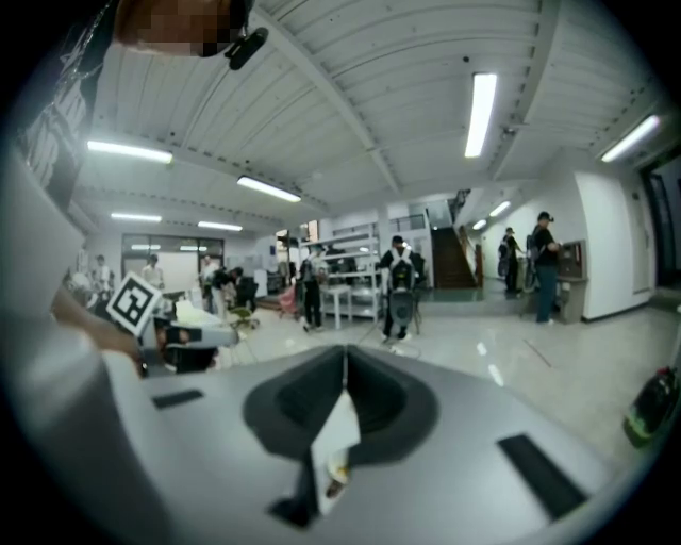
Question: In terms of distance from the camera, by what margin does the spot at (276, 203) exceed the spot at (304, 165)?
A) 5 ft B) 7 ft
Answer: A) 5 ft

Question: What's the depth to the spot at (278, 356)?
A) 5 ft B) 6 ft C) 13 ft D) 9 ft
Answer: B) 6 ft

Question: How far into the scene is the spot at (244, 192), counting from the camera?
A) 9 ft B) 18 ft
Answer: A) 9 ft

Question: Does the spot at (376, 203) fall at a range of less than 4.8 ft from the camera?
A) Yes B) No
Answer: B) No

